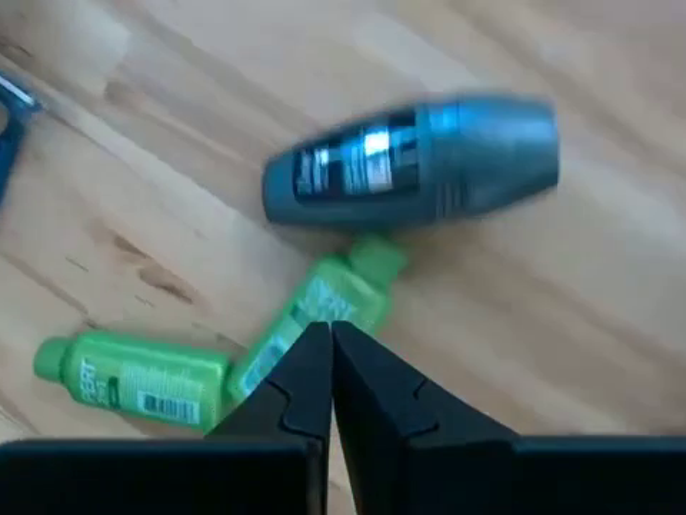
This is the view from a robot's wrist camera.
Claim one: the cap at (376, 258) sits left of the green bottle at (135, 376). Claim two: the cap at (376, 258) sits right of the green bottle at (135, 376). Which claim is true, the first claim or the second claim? the second claim
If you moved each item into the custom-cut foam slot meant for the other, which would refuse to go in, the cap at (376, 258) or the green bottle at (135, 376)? the green bottle
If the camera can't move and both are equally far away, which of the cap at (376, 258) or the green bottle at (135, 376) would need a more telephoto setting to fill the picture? the cap
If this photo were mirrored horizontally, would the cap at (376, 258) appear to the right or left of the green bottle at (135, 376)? left
